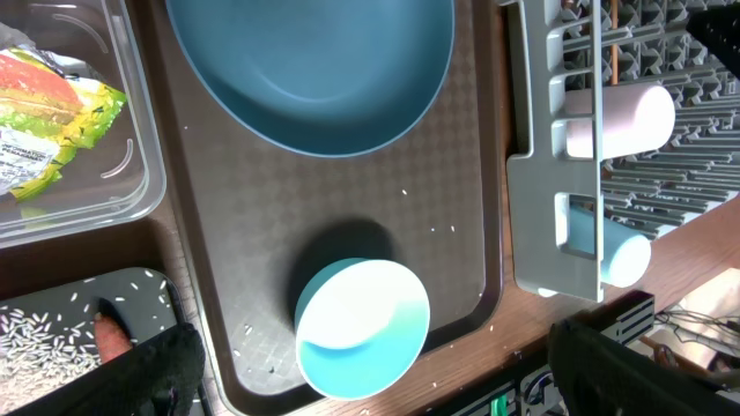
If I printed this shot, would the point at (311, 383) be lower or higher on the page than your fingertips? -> Lower.
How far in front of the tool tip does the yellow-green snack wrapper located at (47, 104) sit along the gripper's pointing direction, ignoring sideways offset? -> 4.9 inches.
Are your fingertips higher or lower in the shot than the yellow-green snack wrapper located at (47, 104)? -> Lower.
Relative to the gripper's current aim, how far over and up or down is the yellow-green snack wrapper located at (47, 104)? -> Left 6.6 inches; up 1.4 inches.
